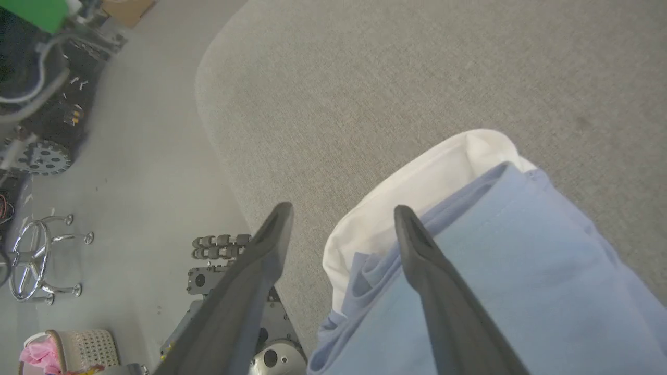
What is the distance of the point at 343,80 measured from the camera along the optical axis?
0.801ft

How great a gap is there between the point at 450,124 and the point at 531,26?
0.105 meters

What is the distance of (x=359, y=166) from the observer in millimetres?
209

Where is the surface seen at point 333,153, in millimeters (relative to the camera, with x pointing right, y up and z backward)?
(1, 29, -225)

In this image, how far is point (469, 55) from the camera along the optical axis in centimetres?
20.1

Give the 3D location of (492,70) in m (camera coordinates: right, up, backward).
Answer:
(0.120, 0.088, -0.190)

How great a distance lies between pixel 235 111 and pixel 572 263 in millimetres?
316

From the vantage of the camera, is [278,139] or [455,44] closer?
[455,44]

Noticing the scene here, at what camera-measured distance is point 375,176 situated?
7.95 inches

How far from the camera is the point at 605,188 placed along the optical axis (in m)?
0.136

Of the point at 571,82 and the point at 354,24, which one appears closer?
the point at 571,82

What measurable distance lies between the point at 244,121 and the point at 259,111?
21 millimetres

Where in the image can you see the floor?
(146,171)

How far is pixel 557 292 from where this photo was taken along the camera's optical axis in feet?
0.463

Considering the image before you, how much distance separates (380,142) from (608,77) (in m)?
0.158

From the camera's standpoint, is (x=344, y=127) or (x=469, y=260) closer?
(x=469, y=260)

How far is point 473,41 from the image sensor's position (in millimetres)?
204

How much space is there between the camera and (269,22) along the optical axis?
0.319m
